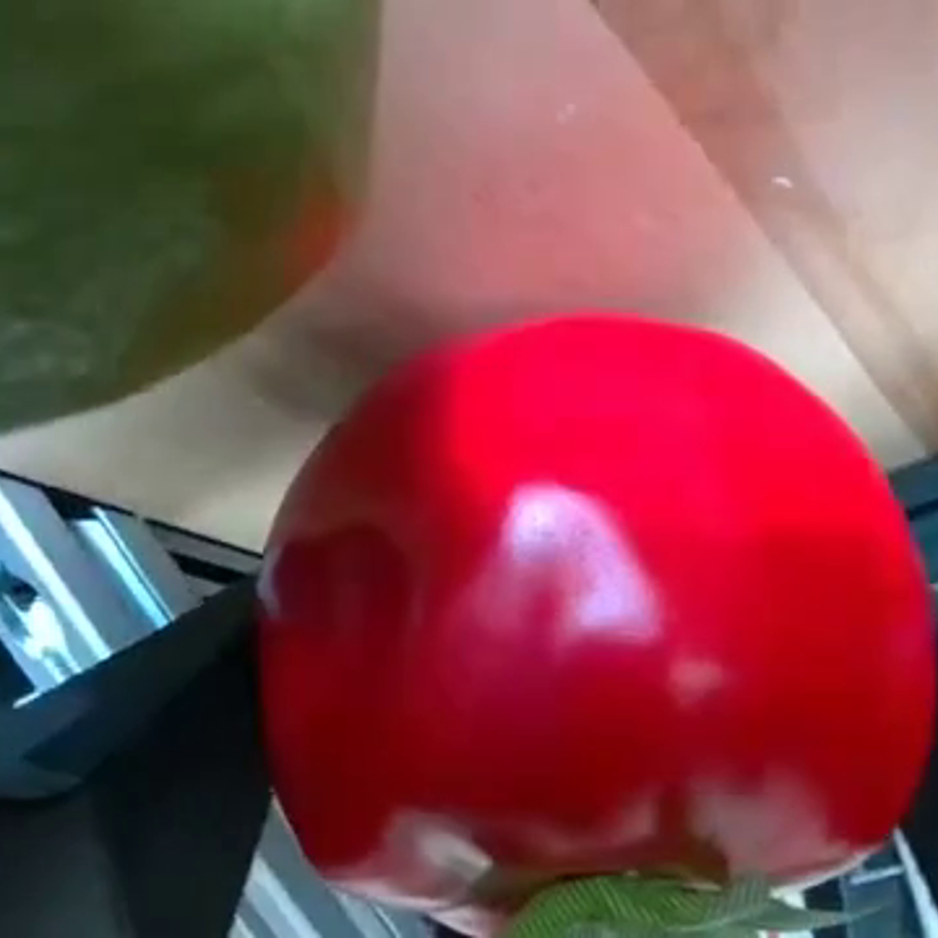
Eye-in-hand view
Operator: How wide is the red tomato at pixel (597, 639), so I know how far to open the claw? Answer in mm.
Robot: 63
